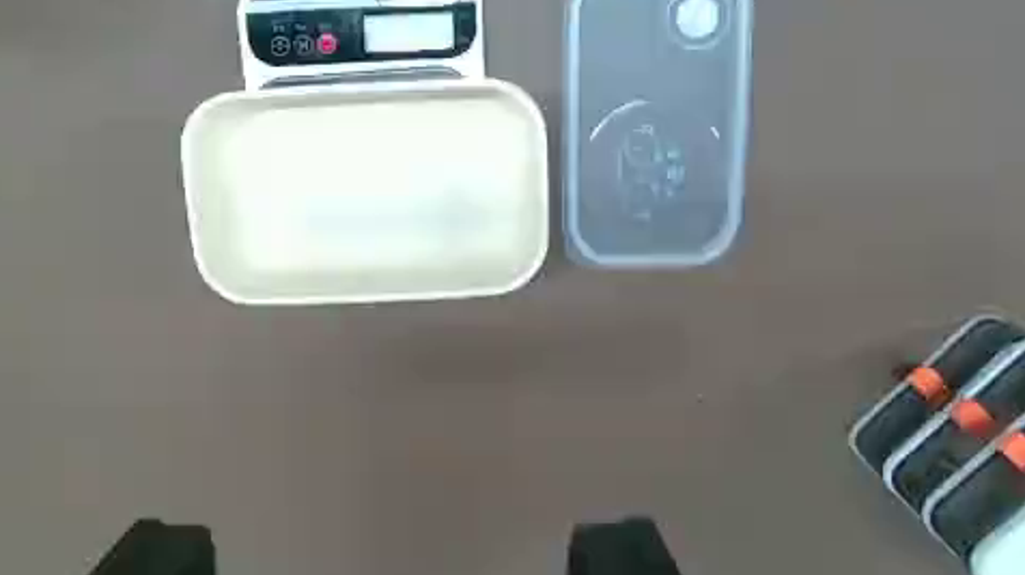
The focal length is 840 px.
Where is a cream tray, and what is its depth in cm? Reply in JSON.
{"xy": [367, 190], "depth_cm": 50.3}
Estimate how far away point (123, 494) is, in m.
0.611
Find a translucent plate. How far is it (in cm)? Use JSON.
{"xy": [660, 115], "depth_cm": 53.0}
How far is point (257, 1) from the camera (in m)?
0.503
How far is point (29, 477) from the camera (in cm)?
60.9
